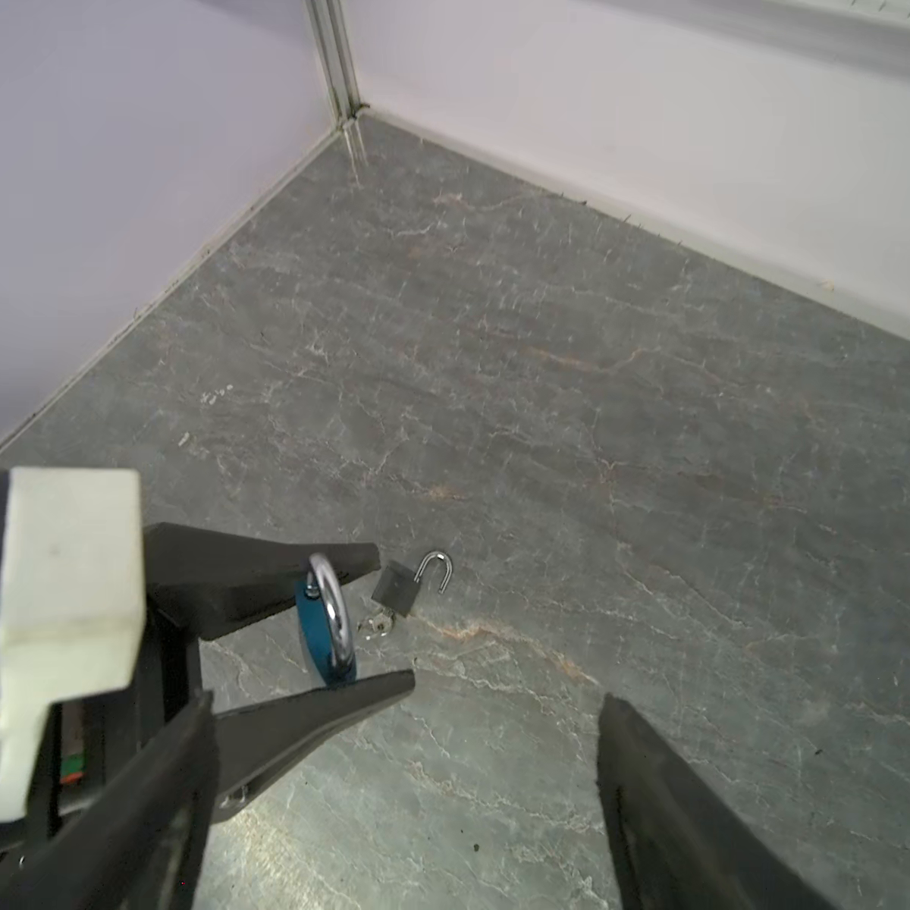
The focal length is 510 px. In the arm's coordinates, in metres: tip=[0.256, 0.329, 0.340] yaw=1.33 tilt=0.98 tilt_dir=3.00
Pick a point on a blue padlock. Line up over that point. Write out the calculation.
Blue padlock: at (318, 589)
Where the gripper would land: (466, 736)
Gap right in the image ≈ -0.038 m
Gap up in the image ≈ 0.040 m
Image right, in the arm's axes = (cos(yaw), sin(yaw)) = (cos(1.33), sin(1.33)) = (0.238, 0.971)
Image up, in the arm's axes = (-sin(yaw), cos(yaw)) = (-0.971, 0.238)
Move = gap right × image right + gap up × image up = -0.038 × (0.238, 0.971) + 0.040 × (-0.971, 0.238) = (-0.048, -0.027) m
Goal = tip + move = (0.256, 0.329) + (-0.048, -0.027) = (0.208, 0.302) m
Distance to move = √((-0.048)² + (-0.027)²) = 0.055 m
Lined up to begin with (within 0.02 m)? 0.055 ≥ 0.02, so no
